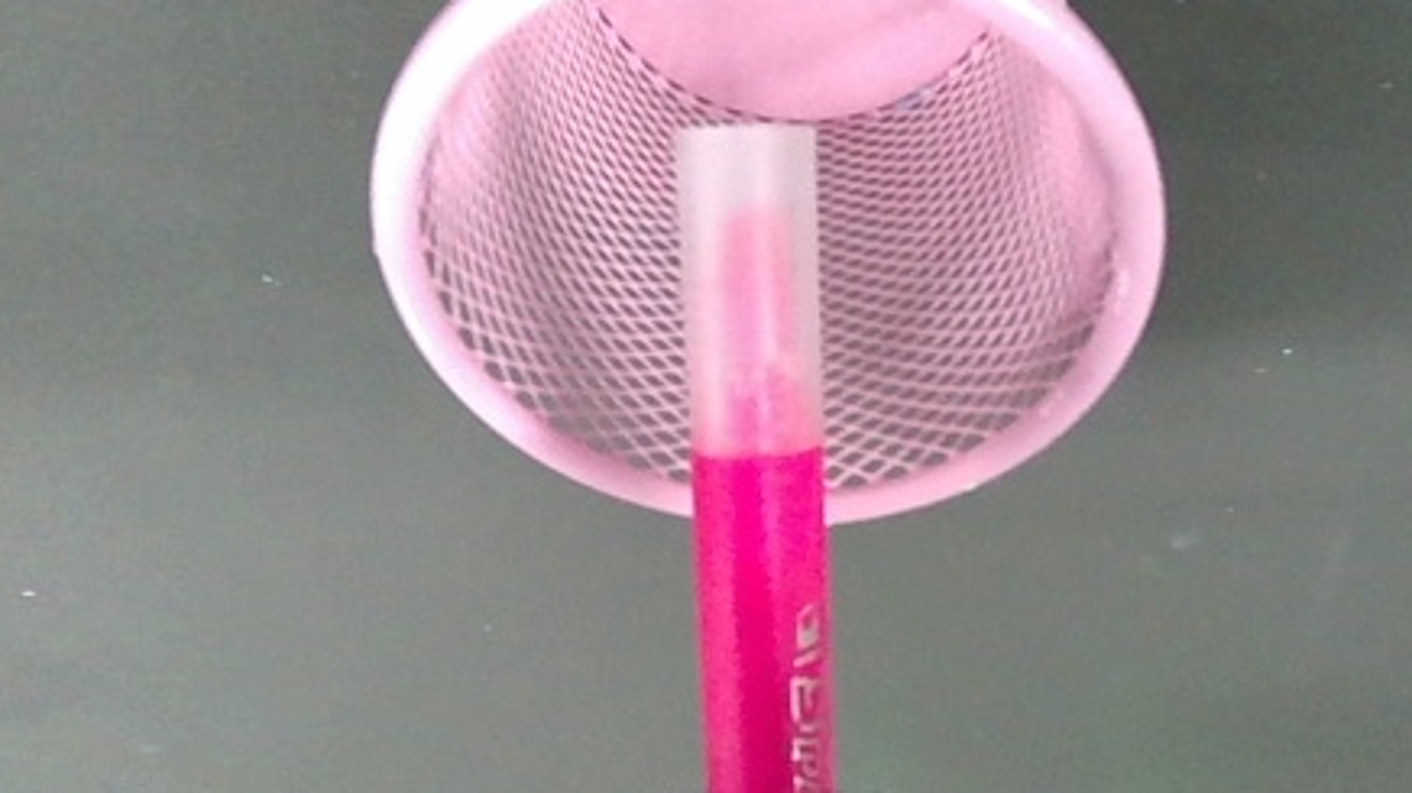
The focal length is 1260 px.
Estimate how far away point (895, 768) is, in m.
0.431
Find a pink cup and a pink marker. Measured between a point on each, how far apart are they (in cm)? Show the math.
Pink cup: at (911, 176), depth: about 21.8 cm
Pink marker: at (762, 629), depth: about 13.7 cm
Gap across the image: about 7.0 cm
Depth gap = 21.8 - 13.7 = 8.1 cm
Distance = sqrt(gap across the image^2 + depth gap^2) = sqrt(7.0^2 + 8.1^2) = 10.7 cm
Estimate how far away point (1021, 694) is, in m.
0.395
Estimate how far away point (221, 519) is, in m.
0.331
